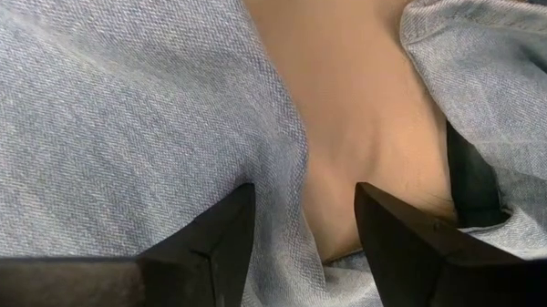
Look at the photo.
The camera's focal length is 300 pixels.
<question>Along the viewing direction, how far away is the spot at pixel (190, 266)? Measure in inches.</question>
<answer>~1.9 in</answer>
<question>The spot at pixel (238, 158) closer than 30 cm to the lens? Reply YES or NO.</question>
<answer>YES</answer>
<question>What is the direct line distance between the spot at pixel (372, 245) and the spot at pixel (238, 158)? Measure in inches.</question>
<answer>~2.1 in</answer>
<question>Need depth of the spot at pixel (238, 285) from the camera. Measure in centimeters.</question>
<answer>~8.1 cm</answer>
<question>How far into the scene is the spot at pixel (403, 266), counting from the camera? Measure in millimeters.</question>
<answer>~76 mm</answer>
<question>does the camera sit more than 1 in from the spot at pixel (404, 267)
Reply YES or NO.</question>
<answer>YES</answer>
